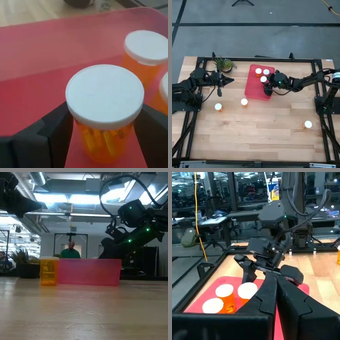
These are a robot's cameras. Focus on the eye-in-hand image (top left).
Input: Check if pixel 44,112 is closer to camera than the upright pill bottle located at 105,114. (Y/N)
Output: N
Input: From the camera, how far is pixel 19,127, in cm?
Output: 16 cm
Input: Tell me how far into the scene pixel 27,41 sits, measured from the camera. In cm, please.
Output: 17 cm
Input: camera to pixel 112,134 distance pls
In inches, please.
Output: 4 in
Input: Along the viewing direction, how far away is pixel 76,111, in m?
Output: 0.08 m
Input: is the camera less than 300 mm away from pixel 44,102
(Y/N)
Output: Y
